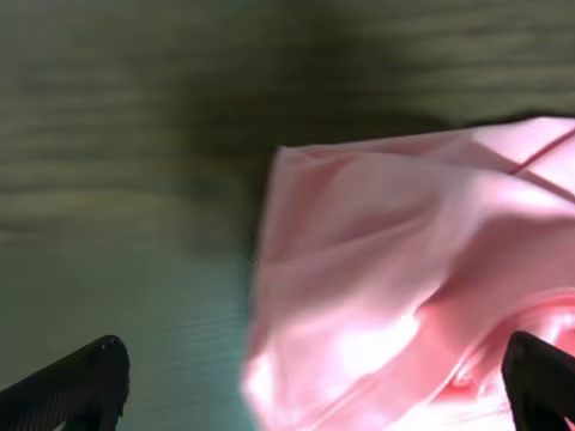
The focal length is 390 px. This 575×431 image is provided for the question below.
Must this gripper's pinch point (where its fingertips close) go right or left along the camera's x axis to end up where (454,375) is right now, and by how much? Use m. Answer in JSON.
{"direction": "right", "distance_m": 0.055}

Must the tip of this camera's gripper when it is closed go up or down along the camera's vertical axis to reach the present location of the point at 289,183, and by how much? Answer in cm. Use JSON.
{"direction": "up", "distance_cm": 4.9}

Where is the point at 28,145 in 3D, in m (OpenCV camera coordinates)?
(-0.128, -0.035, 0.198)

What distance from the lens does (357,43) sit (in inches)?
7.62

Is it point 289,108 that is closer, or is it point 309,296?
point 309,296

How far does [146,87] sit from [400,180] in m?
0.132

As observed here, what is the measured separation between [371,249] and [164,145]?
11.6cm

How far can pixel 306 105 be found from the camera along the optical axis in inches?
7.64

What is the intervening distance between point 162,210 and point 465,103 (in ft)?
0.528

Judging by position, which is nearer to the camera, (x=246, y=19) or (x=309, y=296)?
(x=309, y=296)

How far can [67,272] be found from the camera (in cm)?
19.7

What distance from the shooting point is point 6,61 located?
0.653ft

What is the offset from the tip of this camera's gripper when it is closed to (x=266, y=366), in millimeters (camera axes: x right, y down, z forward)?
(-12, 19, 40)

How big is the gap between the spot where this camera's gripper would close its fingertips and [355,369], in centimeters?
4.9

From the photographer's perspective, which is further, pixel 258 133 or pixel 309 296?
pixel 258 133

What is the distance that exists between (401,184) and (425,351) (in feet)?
0.208

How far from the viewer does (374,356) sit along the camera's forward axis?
0.448ft

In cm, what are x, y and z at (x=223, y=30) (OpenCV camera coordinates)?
(-3.2, -9.3, 19.6)

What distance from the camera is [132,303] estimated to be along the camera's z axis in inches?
7.70

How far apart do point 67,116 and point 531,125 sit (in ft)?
0.746

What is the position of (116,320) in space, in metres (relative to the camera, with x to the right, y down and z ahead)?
(-0.084, 0.052, 0.196)

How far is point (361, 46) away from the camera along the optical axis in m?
0.194

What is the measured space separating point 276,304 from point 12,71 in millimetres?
178

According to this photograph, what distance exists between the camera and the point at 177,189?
19.6 centimetres

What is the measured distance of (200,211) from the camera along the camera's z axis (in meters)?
0.195
